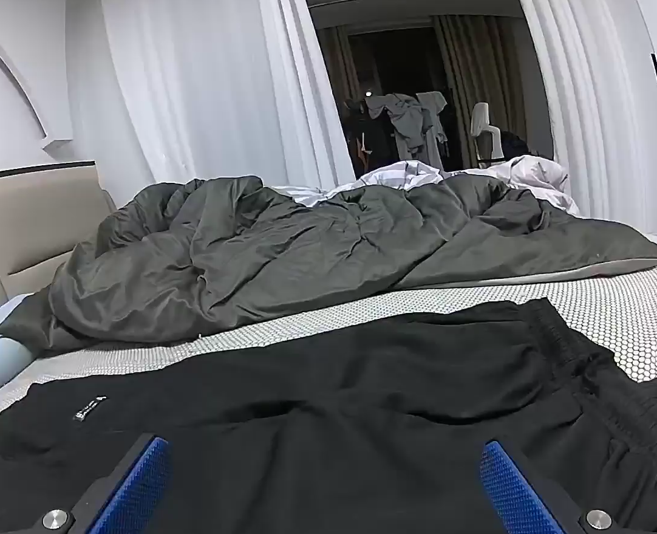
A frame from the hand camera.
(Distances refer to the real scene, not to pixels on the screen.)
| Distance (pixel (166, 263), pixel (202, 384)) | 0.5 m. |
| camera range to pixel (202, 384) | 0.4 m. |
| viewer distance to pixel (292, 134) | 2.0 m. |
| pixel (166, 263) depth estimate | 0.9 m. |
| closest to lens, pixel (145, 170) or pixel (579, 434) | Pixel (579, 434). |
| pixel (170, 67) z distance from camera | 2.0 m. |
